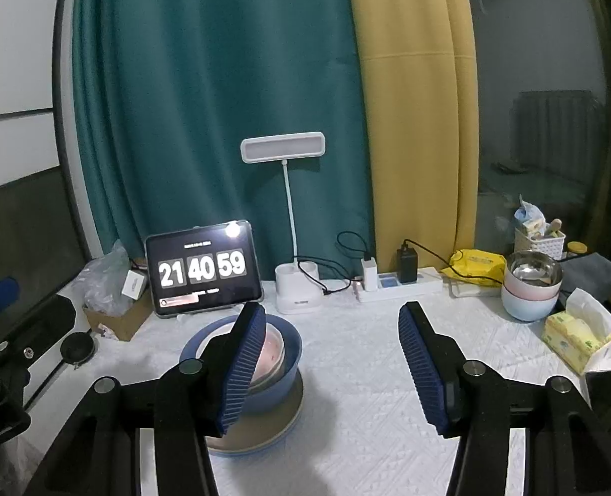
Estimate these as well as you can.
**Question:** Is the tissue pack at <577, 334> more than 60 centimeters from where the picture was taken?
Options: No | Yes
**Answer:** No

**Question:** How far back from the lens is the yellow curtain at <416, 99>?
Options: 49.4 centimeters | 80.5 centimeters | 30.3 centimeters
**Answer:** 49.4 centimeters

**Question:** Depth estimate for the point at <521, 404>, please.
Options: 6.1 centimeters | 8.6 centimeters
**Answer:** 6.1 centimeters

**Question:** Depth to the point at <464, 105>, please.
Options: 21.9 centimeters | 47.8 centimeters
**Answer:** 47.8 centimeters

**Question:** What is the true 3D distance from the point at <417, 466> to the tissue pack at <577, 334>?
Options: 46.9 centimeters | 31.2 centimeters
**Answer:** 31.2 centimeters

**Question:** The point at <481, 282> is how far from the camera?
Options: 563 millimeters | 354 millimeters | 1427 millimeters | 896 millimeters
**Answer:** 563 millimeters

